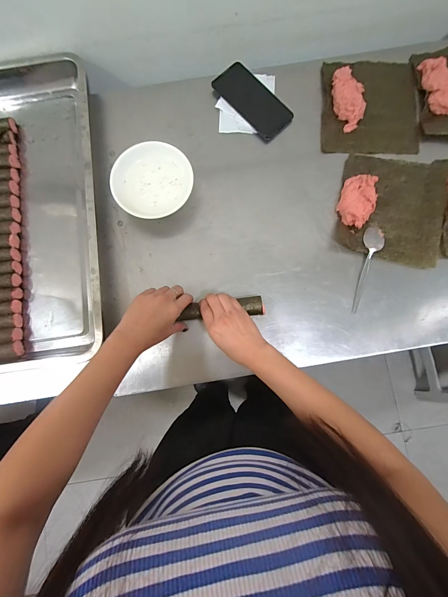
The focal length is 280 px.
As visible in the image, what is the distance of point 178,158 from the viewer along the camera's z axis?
1.669ft

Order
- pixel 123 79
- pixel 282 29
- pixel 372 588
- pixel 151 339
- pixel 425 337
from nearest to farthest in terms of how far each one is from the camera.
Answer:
pixel 372 588, pixel 151 339, pixel 425 337, pixel 123 79, pixel 282 29

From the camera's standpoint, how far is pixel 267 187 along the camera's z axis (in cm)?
54.3

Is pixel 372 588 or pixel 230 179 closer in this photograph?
pixel 372 588

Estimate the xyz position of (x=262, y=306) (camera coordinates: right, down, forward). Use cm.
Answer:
(6.7, 1.3, 48.6)

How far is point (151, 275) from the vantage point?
1.695 feet

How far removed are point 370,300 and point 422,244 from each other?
0.140 metres

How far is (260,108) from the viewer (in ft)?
1.828

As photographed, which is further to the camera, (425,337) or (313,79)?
(313,79)

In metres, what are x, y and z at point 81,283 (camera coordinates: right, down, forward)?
(-0.262, -0.028, 0.514)

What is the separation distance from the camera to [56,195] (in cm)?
53.5

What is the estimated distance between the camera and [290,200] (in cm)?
53.4

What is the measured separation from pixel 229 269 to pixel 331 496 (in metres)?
0.384

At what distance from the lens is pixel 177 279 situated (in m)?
0.513

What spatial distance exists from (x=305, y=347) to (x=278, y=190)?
30.1 cm

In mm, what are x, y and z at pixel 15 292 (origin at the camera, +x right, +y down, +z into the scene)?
(-369, -10, 495)

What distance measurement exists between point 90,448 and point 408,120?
4.780ft

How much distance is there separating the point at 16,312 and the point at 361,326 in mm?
611

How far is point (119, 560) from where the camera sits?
15.7cm

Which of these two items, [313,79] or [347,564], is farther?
[313,79]

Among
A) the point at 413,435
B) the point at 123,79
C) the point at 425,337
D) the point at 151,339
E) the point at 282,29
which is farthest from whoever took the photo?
the point at 413,435

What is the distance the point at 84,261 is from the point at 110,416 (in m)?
0.921

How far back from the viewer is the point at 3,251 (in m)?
0.500
